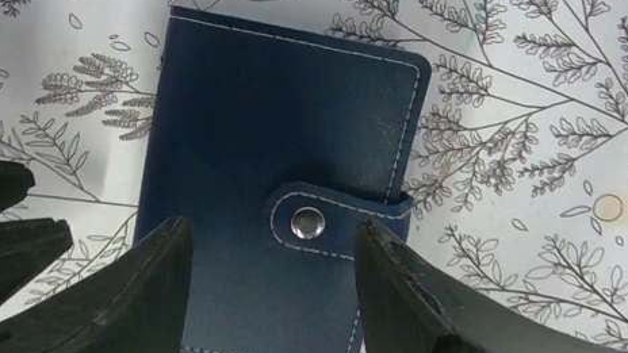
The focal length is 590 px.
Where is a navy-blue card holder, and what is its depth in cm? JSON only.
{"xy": [264, 139], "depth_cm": 16.6}
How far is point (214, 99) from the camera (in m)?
0.166
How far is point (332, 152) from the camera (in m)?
0.165
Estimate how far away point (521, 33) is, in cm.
17.5
